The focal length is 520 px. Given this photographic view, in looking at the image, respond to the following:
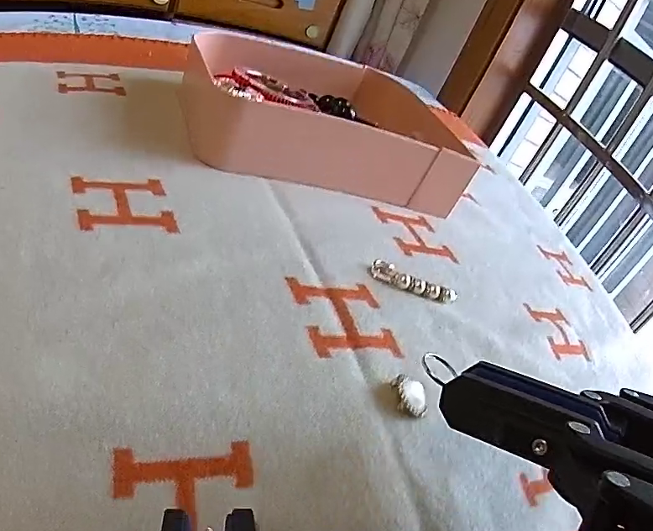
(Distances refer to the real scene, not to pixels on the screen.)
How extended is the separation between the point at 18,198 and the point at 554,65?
1.020 m

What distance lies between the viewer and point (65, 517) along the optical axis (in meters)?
0.117

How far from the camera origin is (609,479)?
0.104m

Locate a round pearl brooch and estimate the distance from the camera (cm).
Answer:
(410, 398), 20.2 cm

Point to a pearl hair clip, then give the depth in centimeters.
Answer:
(415, 282), 27.2 centimeters

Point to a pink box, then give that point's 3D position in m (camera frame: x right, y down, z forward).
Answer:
(317, 149), at (-0.003, -0.067, 0.293)

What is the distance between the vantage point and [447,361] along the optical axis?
0.241m

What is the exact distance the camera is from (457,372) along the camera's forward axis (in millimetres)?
239

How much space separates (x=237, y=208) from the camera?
0.260 metres

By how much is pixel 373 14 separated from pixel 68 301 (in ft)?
3.501

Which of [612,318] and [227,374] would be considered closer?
[227,374]

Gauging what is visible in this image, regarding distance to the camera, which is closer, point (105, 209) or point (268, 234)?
point (105, 209)

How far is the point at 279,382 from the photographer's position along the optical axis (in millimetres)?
187

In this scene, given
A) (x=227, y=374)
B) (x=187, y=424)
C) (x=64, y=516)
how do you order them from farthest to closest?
(x=227, y=374), (x=187, y=424), (x=64, y=516)

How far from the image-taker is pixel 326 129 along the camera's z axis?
286 mm

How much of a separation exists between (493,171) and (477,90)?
1.703 ft

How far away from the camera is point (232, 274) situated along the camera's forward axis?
22.0 centimetres

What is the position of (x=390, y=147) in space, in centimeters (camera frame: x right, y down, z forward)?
(4.1, -7.2, 30.7)

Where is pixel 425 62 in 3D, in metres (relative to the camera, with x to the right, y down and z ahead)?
(0.228, -0.440, 1.046)

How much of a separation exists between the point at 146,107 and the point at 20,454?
24.9 cm
